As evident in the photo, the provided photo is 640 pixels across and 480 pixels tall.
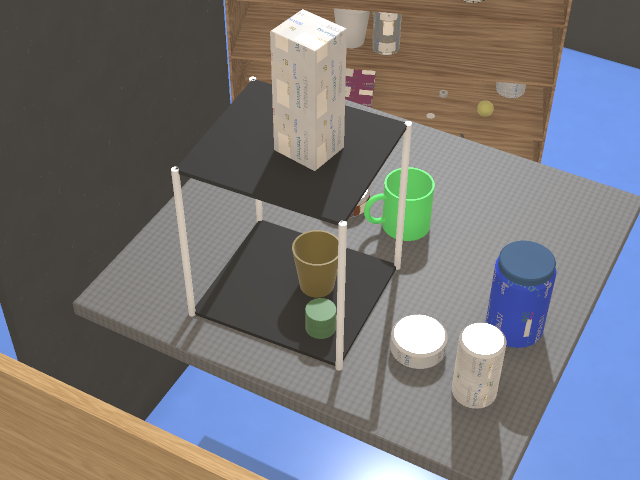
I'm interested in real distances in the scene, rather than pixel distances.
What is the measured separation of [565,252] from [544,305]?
0.765ft

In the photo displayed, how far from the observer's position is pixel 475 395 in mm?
1541

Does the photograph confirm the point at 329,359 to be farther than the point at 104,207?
No

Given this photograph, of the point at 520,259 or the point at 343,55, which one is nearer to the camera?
the point at 343,55

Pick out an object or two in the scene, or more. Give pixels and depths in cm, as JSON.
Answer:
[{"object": "jar", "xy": [521, 292], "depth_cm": 155.6}, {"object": "mug", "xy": [413, 207], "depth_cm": 176.0}]

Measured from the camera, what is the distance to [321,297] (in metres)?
1.712

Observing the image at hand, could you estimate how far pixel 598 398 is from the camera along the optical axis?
2.480 metres

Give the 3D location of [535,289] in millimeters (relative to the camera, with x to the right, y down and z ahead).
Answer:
(311, 71, 1553)

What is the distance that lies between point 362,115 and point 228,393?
1095mm

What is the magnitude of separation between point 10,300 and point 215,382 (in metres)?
0.792

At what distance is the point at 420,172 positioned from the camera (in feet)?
5.918

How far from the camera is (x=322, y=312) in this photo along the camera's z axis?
163.3cm

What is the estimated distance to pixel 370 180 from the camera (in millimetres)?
1469

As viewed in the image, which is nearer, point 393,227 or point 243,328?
point 243,328

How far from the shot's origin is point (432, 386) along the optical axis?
1.596 metres

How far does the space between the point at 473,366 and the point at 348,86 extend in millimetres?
1360

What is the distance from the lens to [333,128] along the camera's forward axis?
1.470 meters

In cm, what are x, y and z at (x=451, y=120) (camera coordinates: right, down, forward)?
(32.7, -29.7, 267.7)
